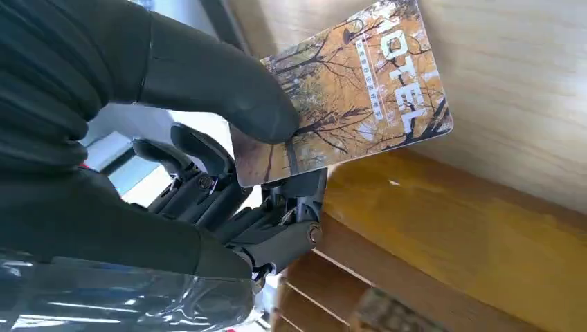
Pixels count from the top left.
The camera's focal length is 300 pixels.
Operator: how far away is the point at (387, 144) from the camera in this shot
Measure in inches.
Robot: Around 4.2 in.
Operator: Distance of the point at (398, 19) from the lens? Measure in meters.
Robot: Its depth is about 0.107 m.
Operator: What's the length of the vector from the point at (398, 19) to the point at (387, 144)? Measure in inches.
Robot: My estimate is 1.8 in.
